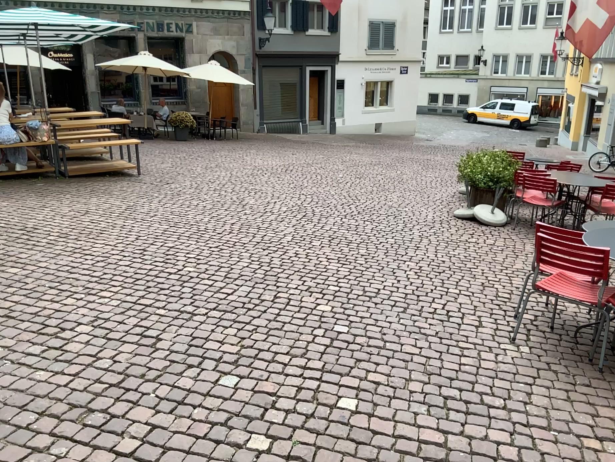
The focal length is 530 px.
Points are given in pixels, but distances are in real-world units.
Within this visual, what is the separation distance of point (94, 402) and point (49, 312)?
1122 mm

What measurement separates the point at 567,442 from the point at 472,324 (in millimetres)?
1231

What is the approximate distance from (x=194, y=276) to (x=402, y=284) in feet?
5.37

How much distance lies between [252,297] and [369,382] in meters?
1.29

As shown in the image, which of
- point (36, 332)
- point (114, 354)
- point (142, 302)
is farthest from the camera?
point (142, 302)

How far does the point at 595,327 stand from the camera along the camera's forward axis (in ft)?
12.1

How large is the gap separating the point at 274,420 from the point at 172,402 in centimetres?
49

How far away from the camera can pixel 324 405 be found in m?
2.56

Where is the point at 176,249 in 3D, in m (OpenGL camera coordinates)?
(-1.16, -0.17, -4.74)

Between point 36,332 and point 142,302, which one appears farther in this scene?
point 142,302

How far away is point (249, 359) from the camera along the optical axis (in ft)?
9.62

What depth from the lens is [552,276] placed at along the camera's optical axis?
3256mm

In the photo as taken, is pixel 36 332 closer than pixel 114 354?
No

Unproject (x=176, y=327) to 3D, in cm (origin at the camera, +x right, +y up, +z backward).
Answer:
(-80, -59, -325)

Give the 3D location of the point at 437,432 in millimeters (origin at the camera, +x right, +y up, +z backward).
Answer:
(587, -910, -2412)

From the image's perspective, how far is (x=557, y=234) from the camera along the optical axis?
3.32 meters

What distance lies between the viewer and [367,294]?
13.1 ft

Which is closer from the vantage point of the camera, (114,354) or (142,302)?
(114,354)

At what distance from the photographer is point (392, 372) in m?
2.90

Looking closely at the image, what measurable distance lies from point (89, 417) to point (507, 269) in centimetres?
377

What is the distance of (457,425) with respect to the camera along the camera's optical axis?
2477mm

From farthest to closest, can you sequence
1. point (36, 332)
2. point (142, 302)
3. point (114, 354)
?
point (142, 302), point (36, 332), point (114, 354)

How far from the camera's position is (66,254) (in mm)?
4423
